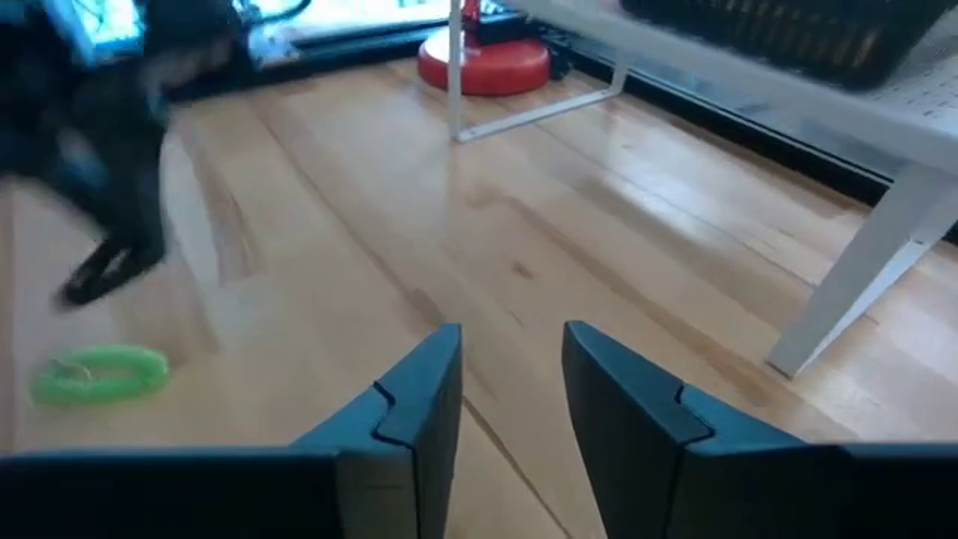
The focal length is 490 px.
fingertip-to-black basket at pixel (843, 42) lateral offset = Right: 123 mm
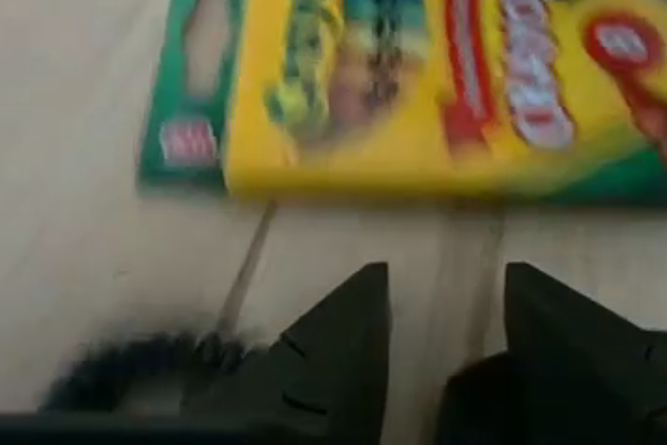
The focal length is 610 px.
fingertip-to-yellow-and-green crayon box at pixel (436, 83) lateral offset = Left: 2 mm
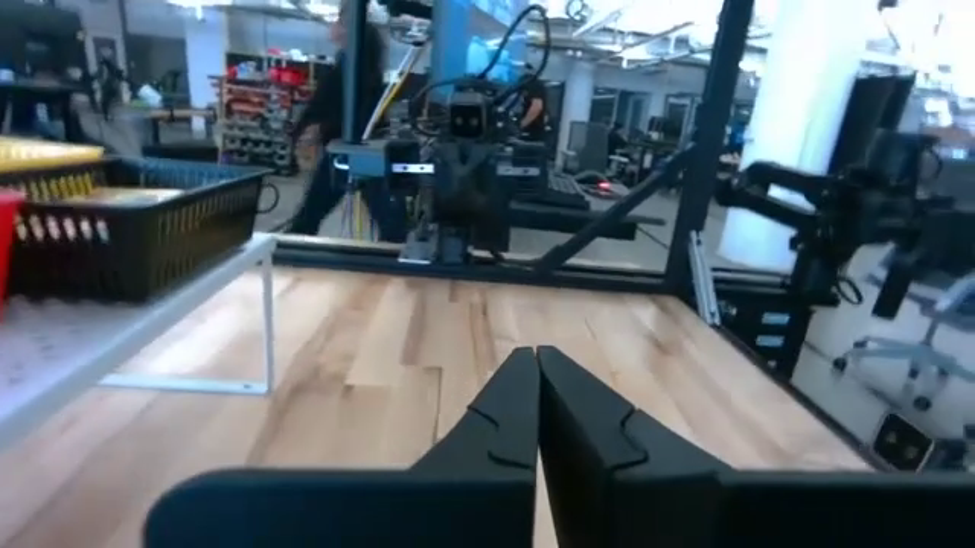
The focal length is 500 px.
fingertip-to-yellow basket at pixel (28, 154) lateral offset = Left: 292 mm
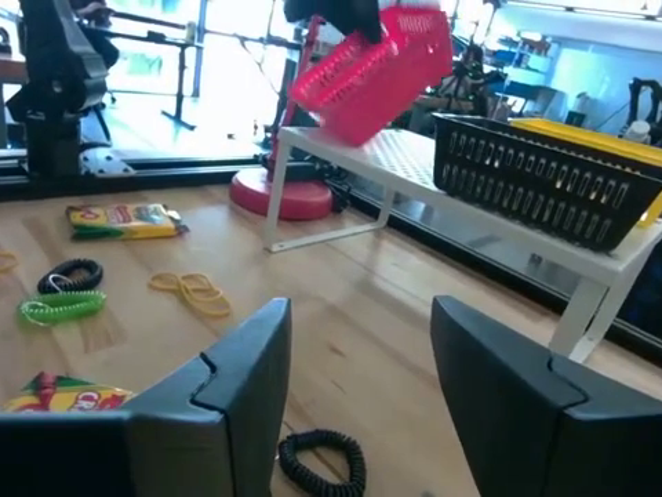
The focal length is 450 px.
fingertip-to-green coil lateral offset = Left: 217 mm
